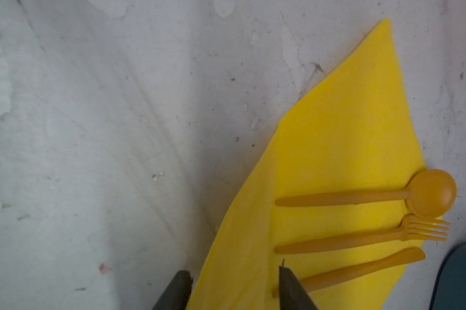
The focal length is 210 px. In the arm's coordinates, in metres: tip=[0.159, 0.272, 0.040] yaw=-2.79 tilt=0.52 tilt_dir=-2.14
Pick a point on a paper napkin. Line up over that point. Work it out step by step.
Paper napkin: pixel (343, 139)
Where the gripper would land: (212, 255)
Error right in the picture ≈ 0.092 m
Error up in the picture ≈ 0.055 m
Picture right, in the arm's axes = (cos(yaw), sin(yaw)) = (cos(-2.79), sin(-2.79)) = (-0.939, -0.344)
Picture up, in the arm's axes = (-sin(yaw), cos(yaw)) = (0.344, -0.939)
Move = error right * picture right + error up * picture up = 0.092 * (-0.939, -0.344) + 0.055 * (0.344, -0.939) = (-0.067, -0.083) m
Target = tip + move = (0.159, 0.272) + (-0.067, -0.083) = (0.092, 0.189) m
Length of the move = sqrt((-0.067)^2 + (-0.083)^2) = 0.107 m
Lined up to begin with (within 0.02 m)? 0.107 >= 0.02, so no
